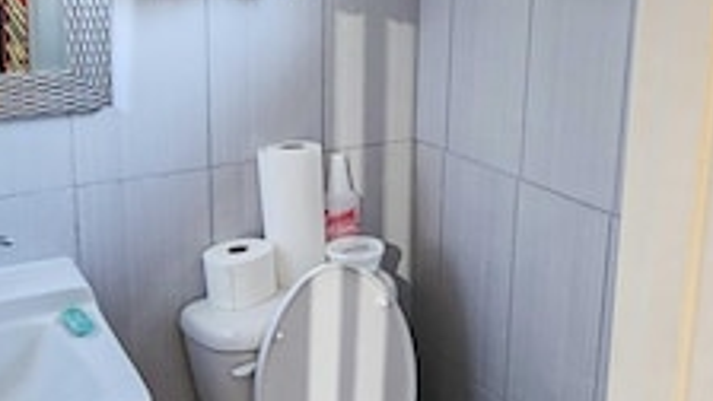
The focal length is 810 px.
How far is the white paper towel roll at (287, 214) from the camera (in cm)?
173.6
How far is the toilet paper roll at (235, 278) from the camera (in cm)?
166.0
